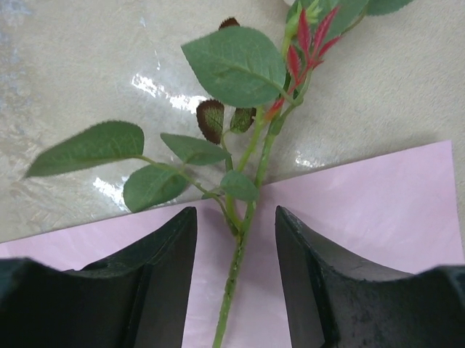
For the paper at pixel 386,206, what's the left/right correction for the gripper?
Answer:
From here, 84 mm right.
